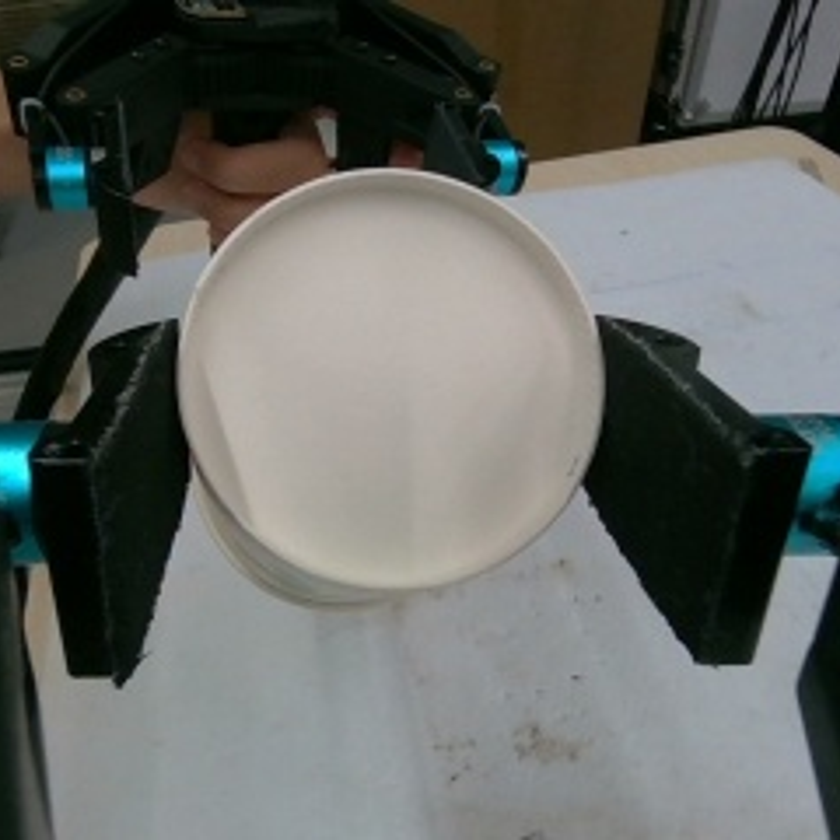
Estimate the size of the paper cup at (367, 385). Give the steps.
Physical size ≈ 5.4 cm
Endpoints: (183, 421), (596, 342)
Size in pixels = sqrt((596 - 183)^2 + (421 - 342)^2) = 420 px
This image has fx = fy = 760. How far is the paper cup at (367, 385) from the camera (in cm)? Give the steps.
Distance = focal length * physical size / size in pixels = 760 * 5.4 / 420 = 9.8 cm
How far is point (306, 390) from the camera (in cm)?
10.0
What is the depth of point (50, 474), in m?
0.075
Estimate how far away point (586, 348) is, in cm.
10.0
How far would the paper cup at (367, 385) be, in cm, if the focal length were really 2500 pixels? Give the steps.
Distance = focal length * physical size / size in pixels = 2500 * 5.4 / 420 = 32.1 cm
